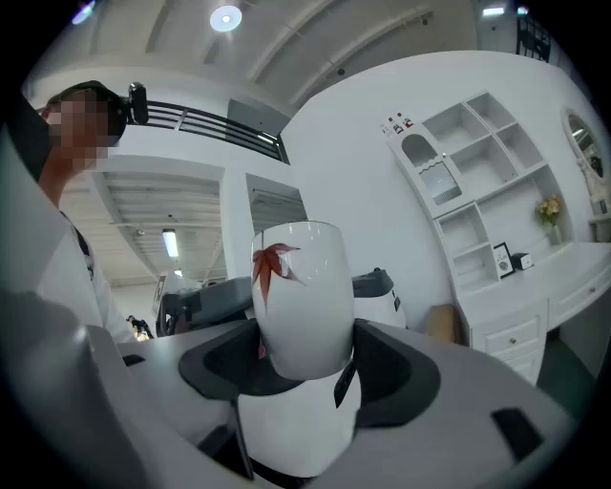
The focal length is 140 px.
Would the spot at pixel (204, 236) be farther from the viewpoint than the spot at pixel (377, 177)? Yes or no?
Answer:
yes
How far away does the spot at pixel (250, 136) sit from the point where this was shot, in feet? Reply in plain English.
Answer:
Along the camera's viewing axis, the spot at pixel (250, 136) is 6.4 feet out.
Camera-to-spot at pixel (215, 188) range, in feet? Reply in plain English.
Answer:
The camera is separated from the spot at pixel (215, 188) by 5.5 feet.
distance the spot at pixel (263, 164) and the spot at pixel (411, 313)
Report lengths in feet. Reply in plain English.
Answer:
The real-world distance between the spot at pixel (263, 164) and the spot at pixel (411, 313) is approximately 7.1 feet.
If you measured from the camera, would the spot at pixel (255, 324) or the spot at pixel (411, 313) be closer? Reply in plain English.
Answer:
Comparing how far the spot at pixel (255, 324) and the spot at pixel (411, 313) are from the camera, the nearer is the spot at pixel (255, 324).
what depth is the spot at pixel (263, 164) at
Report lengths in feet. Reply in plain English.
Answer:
The spot at pixel (263, 164) has a depth from the camera of 5.2 feet.
